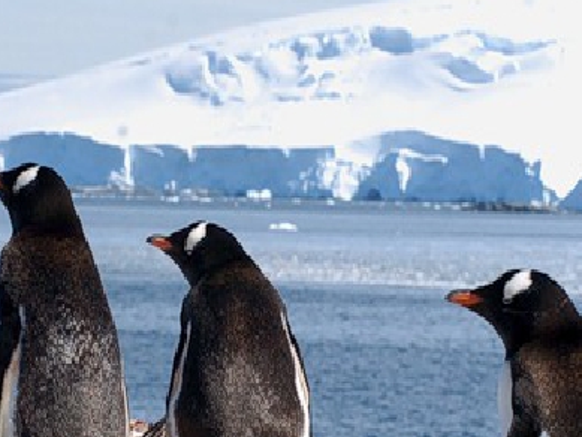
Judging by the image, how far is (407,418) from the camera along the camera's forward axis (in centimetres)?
5087

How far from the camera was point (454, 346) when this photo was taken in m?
74.3

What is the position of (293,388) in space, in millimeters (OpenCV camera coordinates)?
(10, 554, 12940)

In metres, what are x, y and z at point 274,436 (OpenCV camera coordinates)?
(-0.05, 0.70, 12.80)

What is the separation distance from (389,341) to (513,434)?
62.9m

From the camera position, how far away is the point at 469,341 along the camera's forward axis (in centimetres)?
7743

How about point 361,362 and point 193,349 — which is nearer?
point 193,349

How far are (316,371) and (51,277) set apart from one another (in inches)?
1882

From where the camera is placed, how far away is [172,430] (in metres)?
12.9

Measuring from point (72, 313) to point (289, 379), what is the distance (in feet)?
2.55

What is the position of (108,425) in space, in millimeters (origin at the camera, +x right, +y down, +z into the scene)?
(-612, 695, 13285)

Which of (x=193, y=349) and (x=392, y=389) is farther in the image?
(x=392, y=389)

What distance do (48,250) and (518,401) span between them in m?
2.55

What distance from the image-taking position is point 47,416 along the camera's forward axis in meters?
13.0

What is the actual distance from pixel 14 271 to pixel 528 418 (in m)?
2.62

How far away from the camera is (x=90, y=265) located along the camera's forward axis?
13421mm

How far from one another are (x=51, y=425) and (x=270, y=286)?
0.95 metres

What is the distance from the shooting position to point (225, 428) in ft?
41.4

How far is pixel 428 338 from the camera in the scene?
7696 centimetres

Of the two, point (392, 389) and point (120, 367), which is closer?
point (120, 367)

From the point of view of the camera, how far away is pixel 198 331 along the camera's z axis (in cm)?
1285
